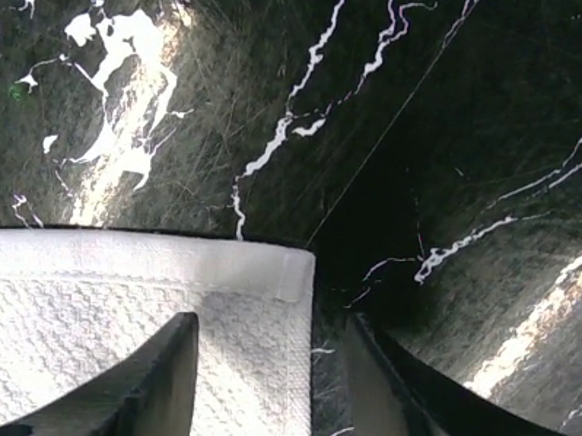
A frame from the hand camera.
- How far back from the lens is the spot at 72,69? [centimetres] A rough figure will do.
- Approximately 14 centimetres.
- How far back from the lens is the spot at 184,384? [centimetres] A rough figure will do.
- Approximately 13 centimetres.
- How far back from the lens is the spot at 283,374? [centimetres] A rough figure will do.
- Approximately 16 centimetres.
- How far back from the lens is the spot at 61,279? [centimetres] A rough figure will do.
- Approximately 16 centimetres.
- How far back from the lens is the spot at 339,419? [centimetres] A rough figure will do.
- Approximately 16 centimetres.
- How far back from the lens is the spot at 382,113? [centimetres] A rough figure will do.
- Approximately 13 centimetres.
